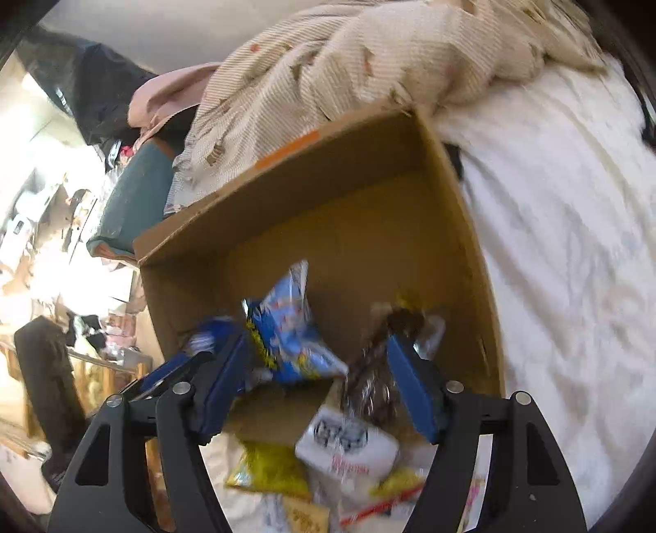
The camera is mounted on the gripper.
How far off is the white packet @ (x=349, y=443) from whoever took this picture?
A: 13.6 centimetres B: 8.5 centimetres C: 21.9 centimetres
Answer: A
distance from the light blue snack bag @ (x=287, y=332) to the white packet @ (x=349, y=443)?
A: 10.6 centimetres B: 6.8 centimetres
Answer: A
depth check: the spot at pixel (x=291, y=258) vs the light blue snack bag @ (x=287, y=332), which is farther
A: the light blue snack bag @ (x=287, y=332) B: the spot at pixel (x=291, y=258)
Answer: B
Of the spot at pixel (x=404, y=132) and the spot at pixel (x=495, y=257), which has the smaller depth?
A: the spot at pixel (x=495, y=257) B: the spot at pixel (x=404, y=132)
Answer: B
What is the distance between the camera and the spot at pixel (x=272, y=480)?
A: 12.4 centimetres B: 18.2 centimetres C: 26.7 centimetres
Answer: B
